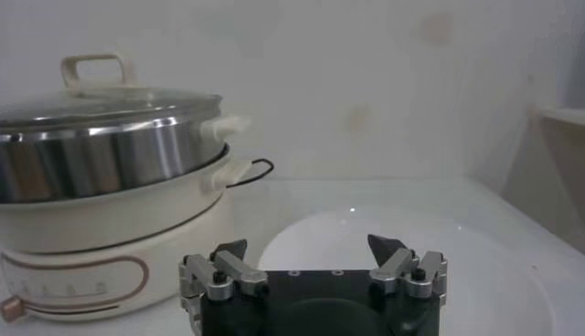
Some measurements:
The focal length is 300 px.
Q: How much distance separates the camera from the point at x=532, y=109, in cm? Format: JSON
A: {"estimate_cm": 65.4}
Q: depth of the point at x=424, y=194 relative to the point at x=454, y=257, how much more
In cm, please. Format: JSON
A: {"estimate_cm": 21.2}
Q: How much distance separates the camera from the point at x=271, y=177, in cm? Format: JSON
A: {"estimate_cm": 72.0}
